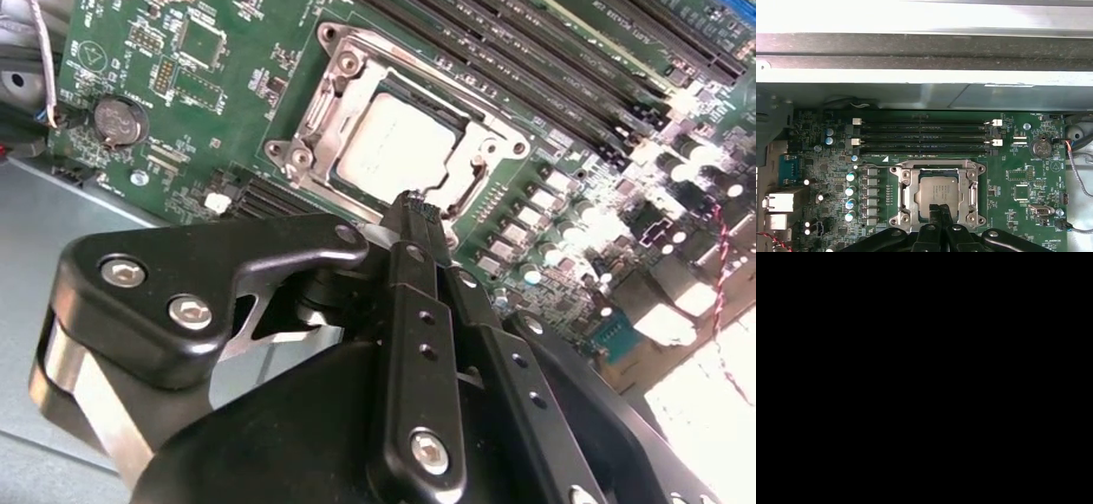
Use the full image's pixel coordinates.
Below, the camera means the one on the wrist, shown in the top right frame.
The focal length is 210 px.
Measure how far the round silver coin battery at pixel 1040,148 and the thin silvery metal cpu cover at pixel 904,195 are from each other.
around 15.5 cm

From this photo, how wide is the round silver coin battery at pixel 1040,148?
around 2.3 cm

